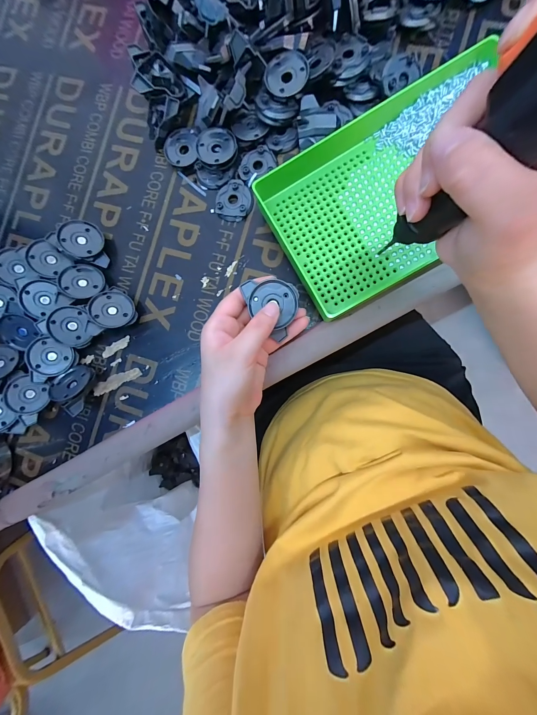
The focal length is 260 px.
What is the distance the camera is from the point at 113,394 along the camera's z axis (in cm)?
29.3

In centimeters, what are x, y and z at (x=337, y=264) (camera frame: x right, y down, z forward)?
(6.8, -9.2, 26.0)

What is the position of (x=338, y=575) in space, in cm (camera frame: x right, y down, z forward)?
(5.6, 17.4, 21.0)

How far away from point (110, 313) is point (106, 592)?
403mm

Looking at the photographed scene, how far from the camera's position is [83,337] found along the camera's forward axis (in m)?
0.29

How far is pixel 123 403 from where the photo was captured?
290mm

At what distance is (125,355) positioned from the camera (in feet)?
0.97

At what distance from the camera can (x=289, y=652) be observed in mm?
187

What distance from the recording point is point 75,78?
0.32 meters

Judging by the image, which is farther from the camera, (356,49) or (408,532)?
(356,49)

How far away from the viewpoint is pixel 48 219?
31.7cm

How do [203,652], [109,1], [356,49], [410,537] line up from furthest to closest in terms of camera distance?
[109,1] > [356,49] > [203,652] > [410,537]

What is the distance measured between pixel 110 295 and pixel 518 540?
0.40 metres

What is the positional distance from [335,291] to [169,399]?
8.13 inches

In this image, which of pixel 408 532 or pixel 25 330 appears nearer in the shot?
pixel 408 532

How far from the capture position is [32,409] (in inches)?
11.16

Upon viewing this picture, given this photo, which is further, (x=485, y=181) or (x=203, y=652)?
(x=203, y=652)

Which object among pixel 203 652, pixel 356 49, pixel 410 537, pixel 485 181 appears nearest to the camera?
pixel 485 181

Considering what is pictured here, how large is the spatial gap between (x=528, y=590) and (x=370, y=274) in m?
0.24

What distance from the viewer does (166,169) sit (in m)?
0.30

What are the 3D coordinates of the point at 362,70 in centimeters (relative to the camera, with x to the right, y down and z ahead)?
(9.4, -28.7, 26.3)

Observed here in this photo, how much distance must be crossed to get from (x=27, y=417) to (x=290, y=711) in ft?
1.09

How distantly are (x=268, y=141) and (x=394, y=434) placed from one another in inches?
13.39
